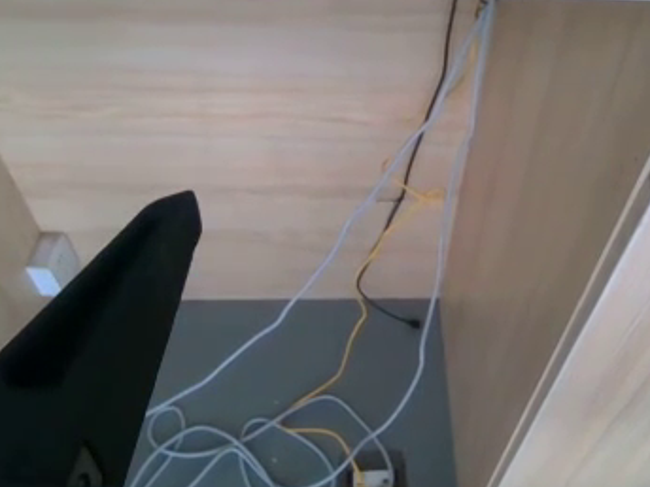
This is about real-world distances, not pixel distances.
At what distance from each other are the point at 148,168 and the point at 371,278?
466 millimetres

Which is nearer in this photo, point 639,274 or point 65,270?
point 639,274

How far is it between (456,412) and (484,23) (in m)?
0.654

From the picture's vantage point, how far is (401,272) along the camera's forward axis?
1243mm

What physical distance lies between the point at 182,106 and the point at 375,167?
31.6 cm

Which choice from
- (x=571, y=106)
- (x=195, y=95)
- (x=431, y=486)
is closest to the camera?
(x=571, y=106)

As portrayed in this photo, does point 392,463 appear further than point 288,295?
No

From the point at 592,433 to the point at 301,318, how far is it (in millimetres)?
728

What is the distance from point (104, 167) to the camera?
1087 millimetres

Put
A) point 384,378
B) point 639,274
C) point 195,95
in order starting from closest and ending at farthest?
point 639,274
point 195,95
point 384,378

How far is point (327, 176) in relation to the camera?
42.01 inches

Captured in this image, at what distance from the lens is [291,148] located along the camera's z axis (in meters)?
1.029

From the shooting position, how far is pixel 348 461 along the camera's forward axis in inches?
43.84

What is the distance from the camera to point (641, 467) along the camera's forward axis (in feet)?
2.360

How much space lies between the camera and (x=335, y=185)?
108.5 cm

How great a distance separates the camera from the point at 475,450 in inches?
36.12

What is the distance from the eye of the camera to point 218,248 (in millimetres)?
1225

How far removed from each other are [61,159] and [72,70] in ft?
0.600

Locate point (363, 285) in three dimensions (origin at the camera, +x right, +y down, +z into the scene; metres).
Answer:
(0.087, 0.088, 1.285)

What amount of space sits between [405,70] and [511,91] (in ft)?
0.709

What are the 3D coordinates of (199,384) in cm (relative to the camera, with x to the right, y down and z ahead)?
(-23.0, 26.8, 123.6)

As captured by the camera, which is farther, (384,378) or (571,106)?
(384,378)

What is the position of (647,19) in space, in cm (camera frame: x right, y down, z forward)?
(21.2, -14.7, 38.8)
